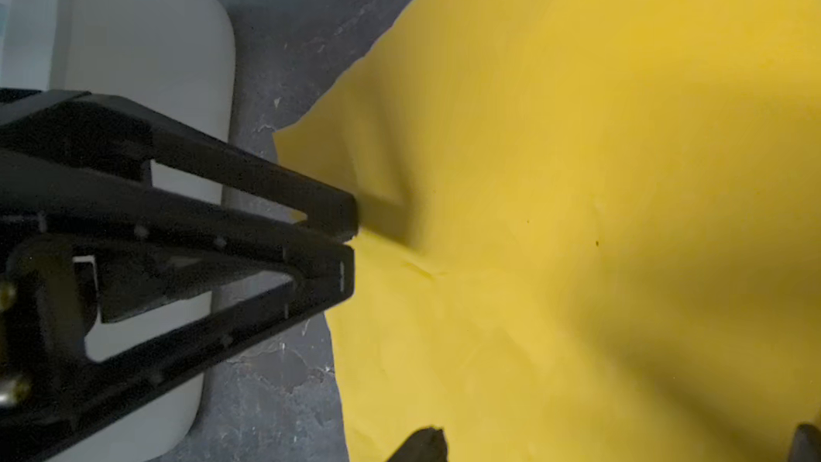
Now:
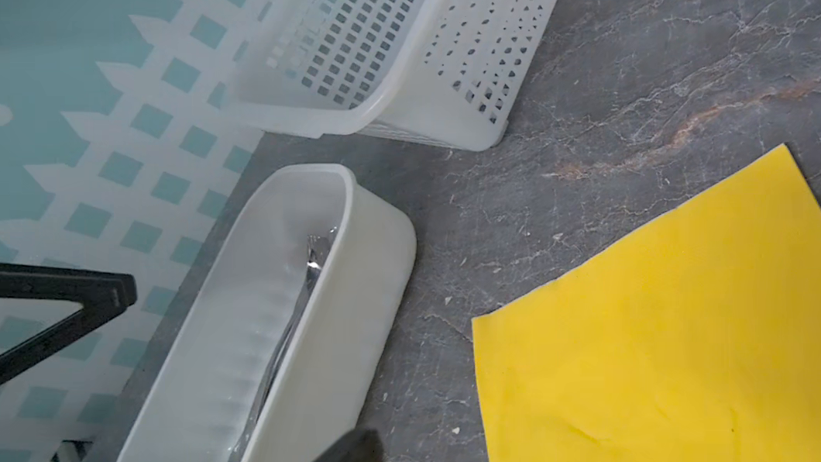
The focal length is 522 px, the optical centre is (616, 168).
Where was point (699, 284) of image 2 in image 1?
[574, 5]
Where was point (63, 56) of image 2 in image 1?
out of view
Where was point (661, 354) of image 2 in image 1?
[525, 135]
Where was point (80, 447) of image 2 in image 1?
hidden
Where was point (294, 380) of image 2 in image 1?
hidden
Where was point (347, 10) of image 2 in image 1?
out of view
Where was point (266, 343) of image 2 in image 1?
hidden
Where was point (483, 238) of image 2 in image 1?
[301, 5]
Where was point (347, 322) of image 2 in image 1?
hidden
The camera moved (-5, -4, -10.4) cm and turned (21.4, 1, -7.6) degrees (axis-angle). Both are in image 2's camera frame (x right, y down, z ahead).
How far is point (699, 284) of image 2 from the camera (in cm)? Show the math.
In image 1: (574, 5)
Lens distortion: small, but non-square pixels can throw off triangulation
Depth ≈ 24.4 cm
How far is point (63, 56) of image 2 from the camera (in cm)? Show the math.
In image 1: out of view, so can't triangulate
Depth ≈ 55.9 cm
